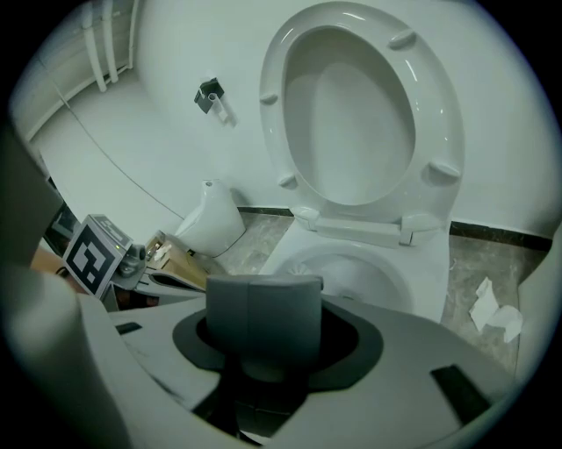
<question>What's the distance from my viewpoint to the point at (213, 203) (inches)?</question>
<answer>The depth is 40.2 in.</answer>
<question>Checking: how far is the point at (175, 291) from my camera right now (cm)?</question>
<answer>13.1 cm.</answer>
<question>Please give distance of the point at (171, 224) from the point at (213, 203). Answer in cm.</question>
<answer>Around 88.4 cm, point to point.</answer>
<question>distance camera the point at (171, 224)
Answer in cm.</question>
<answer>It's roughly 137.5 cm from the lens.</answer>
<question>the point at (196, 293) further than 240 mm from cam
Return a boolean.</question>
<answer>False</answer>
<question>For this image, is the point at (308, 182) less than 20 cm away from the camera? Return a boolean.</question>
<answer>False</answer>
